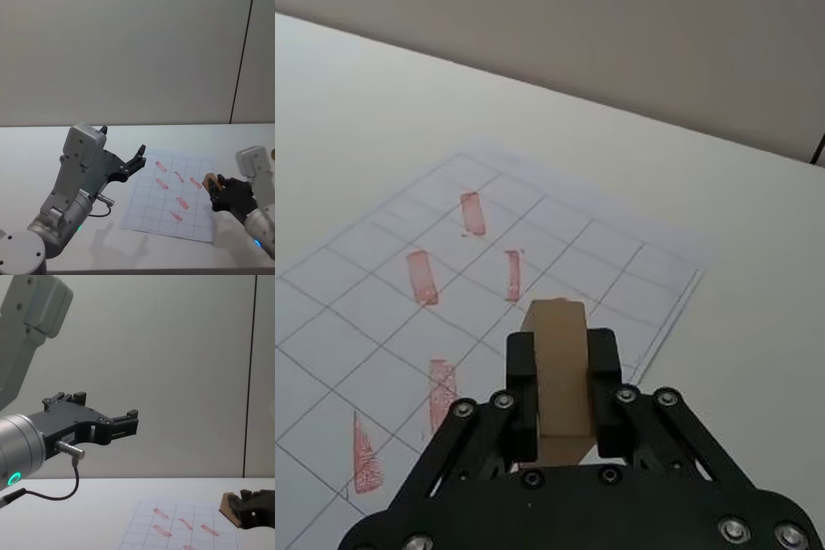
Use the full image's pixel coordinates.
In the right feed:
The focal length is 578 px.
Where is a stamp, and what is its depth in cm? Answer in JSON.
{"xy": [558, 346], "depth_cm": 16.8}
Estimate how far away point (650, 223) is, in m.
0.401
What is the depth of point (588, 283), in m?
0.351
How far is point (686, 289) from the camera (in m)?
0.359
